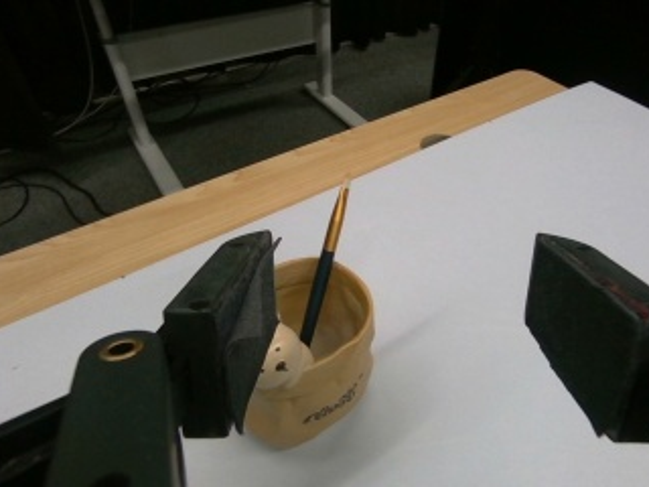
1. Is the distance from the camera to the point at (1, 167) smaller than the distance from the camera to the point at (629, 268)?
no
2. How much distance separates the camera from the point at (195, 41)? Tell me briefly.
It's about 5.1 ft away.
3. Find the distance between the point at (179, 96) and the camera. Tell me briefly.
Roughly 6.3 ft.
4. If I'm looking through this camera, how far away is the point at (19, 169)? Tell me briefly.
5.1 ft.
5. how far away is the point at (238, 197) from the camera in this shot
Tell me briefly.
About 1.4 ft from the camera.
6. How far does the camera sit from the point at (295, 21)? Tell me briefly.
5.5 ft from the camera.
